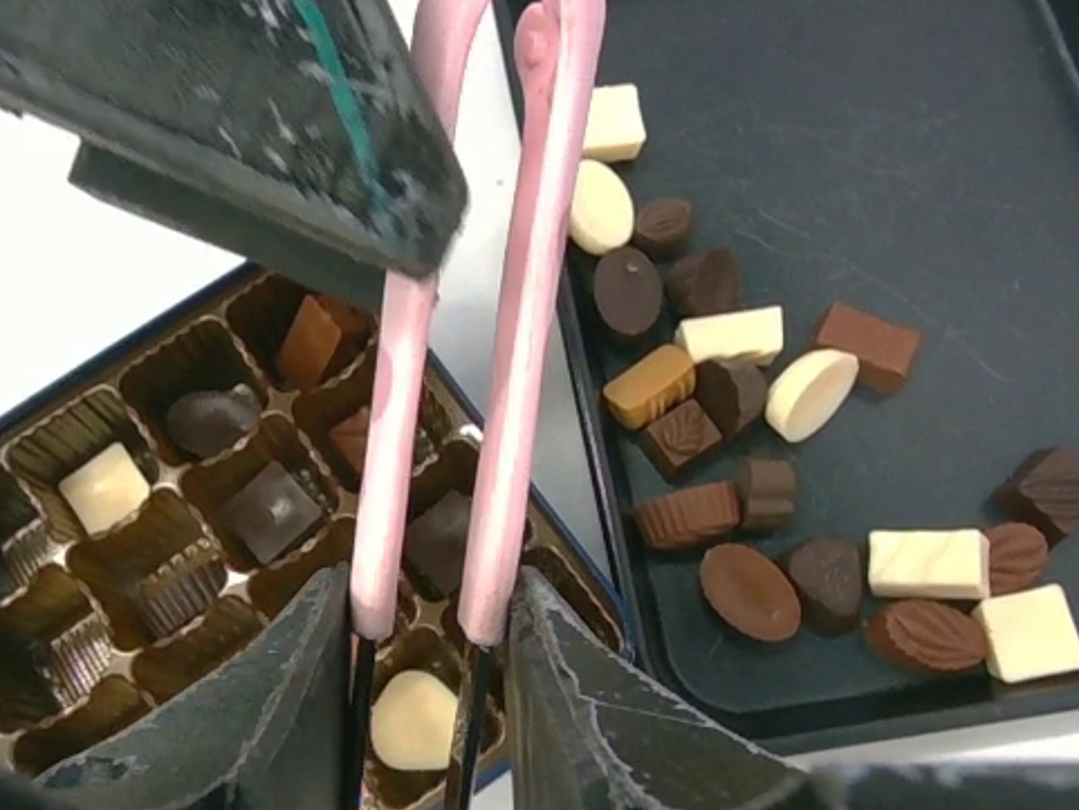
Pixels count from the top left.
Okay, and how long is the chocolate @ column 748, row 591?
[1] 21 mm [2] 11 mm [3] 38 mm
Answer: [3]
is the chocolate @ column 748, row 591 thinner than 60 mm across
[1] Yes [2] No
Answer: [1]
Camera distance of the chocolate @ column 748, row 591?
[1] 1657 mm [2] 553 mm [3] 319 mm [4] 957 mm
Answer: [3]
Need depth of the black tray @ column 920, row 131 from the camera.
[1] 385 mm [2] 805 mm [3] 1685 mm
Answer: [1]
